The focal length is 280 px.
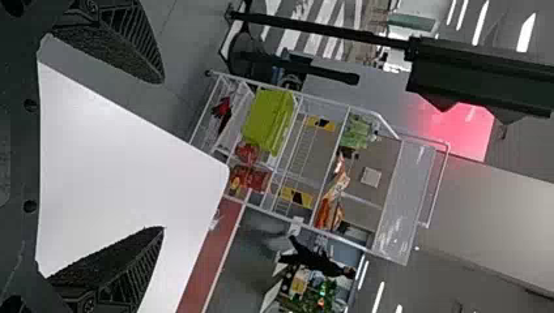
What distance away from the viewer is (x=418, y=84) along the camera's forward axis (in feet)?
5.29

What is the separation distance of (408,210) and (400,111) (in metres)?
0.93

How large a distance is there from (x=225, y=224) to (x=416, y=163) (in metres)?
1.93

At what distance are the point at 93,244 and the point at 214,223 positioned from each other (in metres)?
1.99

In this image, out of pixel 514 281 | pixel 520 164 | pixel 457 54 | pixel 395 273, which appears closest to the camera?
pixel 457 54

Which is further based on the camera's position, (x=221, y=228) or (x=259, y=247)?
(x=259, y=247)

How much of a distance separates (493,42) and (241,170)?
589.8 cm

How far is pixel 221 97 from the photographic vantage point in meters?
1.93

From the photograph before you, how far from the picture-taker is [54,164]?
0.26 m

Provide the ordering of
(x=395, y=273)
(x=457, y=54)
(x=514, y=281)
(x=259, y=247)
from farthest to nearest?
(x=395, y=273) > (x=259, y=247) > (x=514, y=281) > (x=457, y=54)

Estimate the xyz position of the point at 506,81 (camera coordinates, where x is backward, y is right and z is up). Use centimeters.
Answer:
(-145.6, 119.2, 38.5)

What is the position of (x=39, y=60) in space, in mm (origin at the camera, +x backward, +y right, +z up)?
(-943, -799, 319)

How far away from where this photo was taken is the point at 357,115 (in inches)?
62.51

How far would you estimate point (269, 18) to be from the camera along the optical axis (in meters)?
1.76

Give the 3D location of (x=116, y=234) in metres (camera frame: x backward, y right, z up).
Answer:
(-0.357, -0.203, -0.100)

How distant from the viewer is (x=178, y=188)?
17.88 inches

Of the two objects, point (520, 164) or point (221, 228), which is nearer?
point (221, 228)

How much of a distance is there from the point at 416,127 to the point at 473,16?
21.896 feet

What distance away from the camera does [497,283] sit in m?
2.87

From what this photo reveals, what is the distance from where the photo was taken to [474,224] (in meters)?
1.91

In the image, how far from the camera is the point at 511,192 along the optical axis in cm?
191.8

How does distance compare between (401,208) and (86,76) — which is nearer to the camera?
(86,76)

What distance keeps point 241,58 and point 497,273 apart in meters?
2.33
